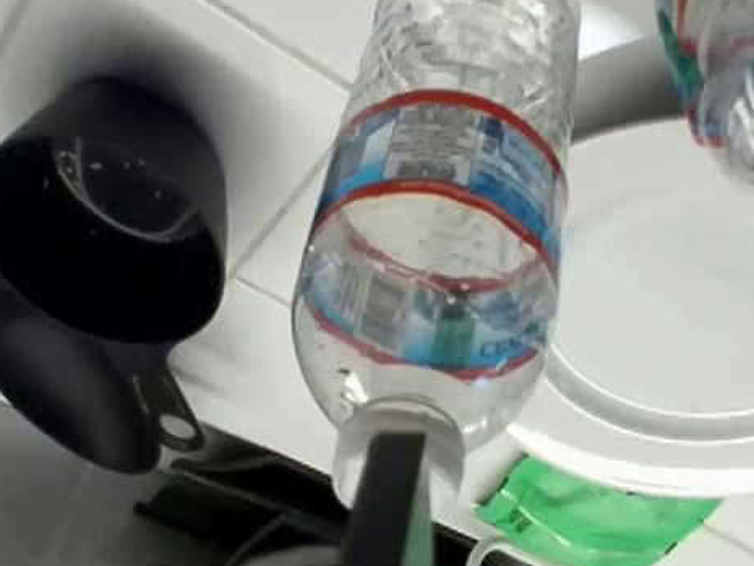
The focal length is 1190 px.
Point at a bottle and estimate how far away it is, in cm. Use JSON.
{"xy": [425, 307], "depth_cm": 26.2}
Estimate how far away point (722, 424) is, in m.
0.531
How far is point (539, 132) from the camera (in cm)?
30.3
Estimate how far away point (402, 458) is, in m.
0.145
